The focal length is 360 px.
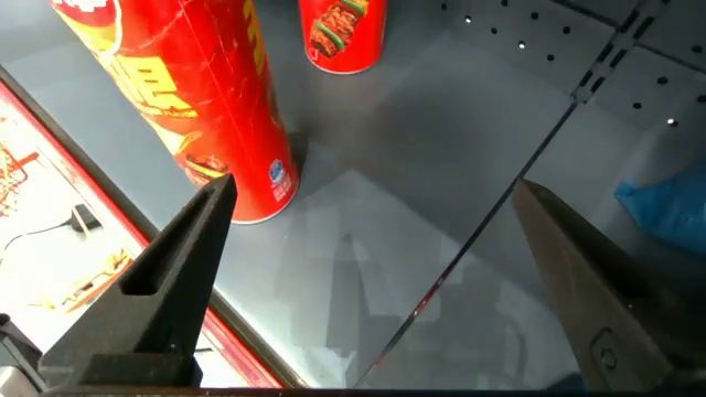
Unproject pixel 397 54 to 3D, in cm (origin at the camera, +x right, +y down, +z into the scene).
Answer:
(4.3, -12.8, 32.6)

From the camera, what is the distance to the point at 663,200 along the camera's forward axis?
0.740 feet

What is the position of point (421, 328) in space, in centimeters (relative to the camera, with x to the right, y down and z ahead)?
(4.3, 8.0, 21.6)

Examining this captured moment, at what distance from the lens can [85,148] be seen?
0.968 ft

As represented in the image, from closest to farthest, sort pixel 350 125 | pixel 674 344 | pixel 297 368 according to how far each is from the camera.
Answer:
pixel 674 344, pixel 297 368, pixel 350 125

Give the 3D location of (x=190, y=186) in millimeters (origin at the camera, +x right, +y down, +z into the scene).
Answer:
(-121, -7, 271)

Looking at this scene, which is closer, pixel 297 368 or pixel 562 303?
pixel 562 303

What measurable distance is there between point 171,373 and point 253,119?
5.04 inches

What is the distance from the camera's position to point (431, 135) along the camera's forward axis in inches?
11.21

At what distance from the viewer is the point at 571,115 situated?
0.950ft

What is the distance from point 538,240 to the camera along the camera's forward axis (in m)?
0.10

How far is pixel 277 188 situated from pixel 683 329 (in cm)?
19.3

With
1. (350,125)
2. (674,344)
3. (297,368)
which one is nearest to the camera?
(674,344)

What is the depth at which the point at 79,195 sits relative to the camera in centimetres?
27.2

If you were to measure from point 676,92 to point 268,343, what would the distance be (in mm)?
318

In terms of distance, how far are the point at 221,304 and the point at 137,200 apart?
10.8cm

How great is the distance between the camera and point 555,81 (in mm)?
292

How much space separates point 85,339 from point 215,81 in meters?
0.10

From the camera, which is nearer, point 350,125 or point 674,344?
point 674,344

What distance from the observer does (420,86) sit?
1.014 feet

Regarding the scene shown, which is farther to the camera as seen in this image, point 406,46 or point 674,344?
point 406,46

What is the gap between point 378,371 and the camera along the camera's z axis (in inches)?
8.09

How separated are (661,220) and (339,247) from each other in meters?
0.21
